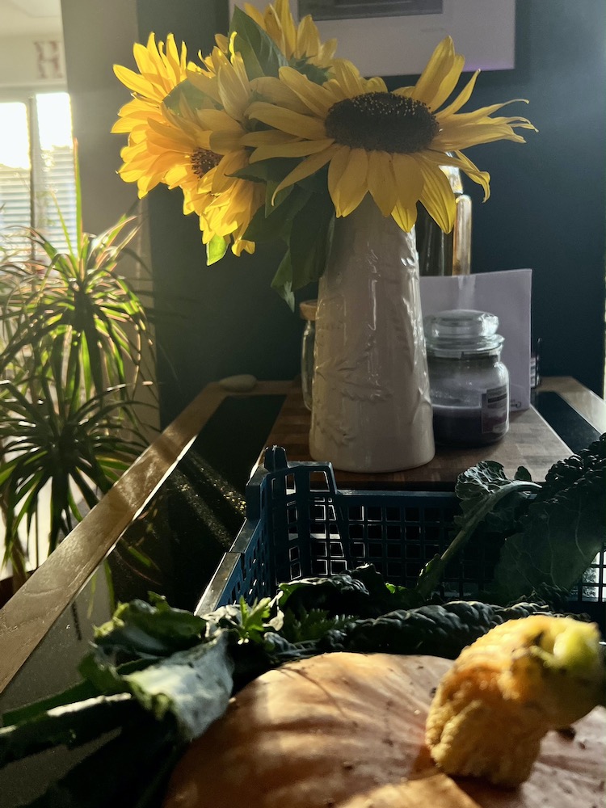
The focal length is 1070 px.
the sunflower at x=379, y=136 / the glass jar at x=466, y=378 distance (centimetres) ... 26
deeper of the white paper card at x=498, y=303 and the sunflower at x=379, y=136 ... white paper card
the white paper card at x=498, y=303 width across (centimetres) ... 15
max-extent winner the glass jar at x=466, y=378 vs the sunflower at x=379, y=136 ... sunflower
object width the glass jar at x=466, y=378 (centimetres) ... 7
